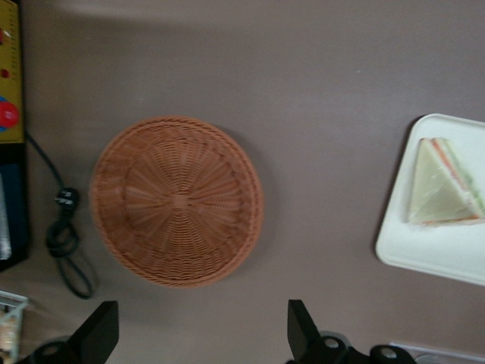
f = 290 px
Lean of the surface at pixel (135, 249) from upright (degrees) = 35 degrees
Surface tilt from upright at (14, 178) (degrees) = 7 degrees
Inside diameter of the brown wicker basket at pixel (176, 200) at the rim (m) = 0.274 m
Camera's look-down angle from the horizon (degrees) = 79 degrees
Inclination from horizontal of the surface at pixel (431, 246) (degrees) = 0 degrees
